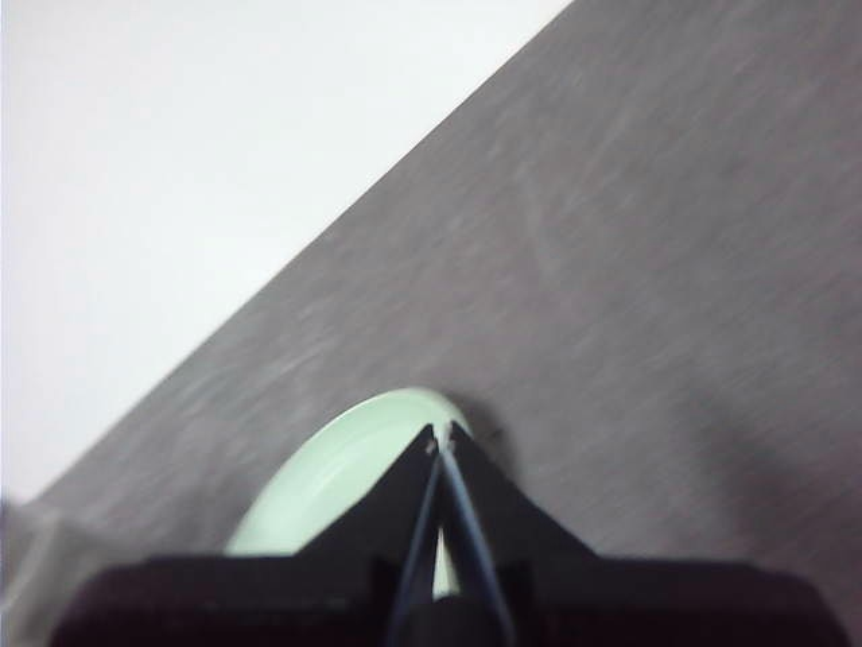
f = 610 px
Q: How far does the camera sit from the plate at 345,472 (cm)?
A: 37.3 centimetres
Q: My fingers vs the plate at 345,472: how far apart, left to right (cm)?
A: left 5.9 centimetres
Q: Please report the up or down distance, in the wrist camera image, between the gripper's pointing line and the plate at 345,472. Use cm.
A: down 14.9 centimetres
